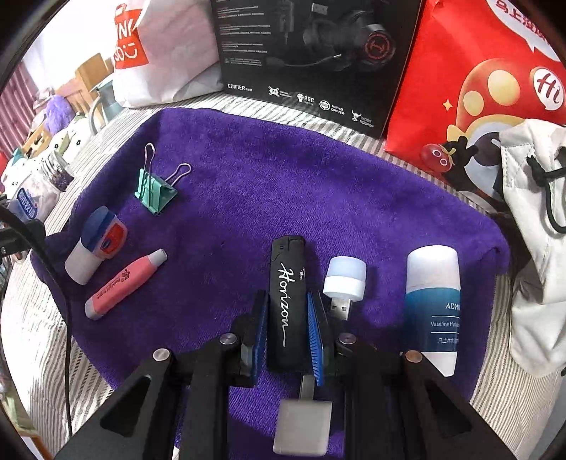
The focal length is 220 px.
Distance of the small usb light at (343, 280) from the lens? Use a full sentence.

Measured from the camera, the small usb light at (343, 280) is 11.0 centimetres away.

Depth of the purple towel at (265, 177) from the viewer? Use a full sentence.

Looking through the camera, the purple towel at (265, 177) is about 16.8 centimetres away.

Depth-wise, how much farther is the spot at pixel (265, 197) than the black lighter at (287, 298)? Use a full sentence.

The spot at pixel (265, 197) is farther from the camera than the black lighter at (287, 298) by 4.7 centimetres.

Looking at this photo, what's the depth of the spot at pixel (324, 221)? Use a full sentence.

From where the picture was taken, the spot at pixel (324, 221) is about 14.9 centimetres away.

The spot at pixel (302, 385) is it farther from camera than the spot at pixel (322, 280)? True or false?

false

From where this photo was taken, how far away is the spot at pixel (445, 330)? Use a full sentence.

The spot at pixel (445, 330) lies at roughly 8.0 centimetres from the camera.

